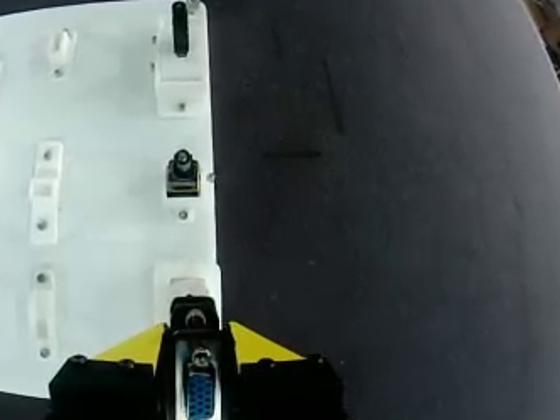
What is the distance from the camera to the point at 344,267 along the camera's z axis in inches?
8.37

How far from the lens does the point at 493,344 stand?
23.8 centimetres

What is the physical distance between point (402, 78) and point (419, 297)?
0.160m

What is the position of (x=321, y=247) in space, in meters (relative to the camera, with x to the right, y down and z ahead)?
(0.025, 0.022, 0.211)

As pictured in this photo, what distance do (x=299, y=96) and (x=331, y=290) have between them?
123 millimetres

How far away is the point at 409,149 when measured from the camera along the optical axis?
241mm

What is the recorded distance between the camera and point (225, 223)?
197 millimetres

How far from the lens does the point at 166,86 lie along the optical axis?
0.179 metres

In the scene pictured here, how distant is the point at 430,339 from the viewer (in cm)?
22.2

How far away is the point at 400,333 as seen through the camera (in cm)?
21.6

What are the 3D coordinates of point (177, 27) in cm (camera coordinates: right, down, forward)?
(-4.8, -9.2, 15.7)

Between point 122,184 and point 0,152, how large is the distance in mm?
82

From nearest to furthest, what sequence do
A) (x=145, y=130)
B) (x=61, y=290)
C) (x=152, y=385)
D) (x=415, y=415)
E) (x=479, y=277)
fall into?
(x=152, y=385)
(x=61, y=290)
(x=145, y=130)
(x=415, y=415)
(x=479, y=277)

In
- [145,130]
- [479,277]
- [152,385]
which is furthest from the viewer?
[479,277]

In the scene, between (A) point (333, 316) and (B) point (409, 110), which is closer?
(A) point (333, 316)

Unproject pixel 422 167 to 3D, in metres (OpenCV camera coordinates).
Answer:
(0.103, -0.029, 0.242)

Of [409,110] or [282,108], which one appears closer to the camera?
[282,108]

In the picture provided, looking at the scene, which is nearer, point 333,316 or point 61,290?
point 61,290

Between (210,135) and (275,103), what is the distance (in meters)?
0.051

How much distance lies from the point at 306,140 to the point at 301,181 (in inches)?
1.05

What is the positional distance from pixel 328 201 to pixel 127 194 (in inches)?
4.60

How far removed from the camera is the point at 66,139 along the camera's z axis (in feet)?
0.569

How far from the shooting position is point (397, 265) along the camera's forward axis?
0.223 metres
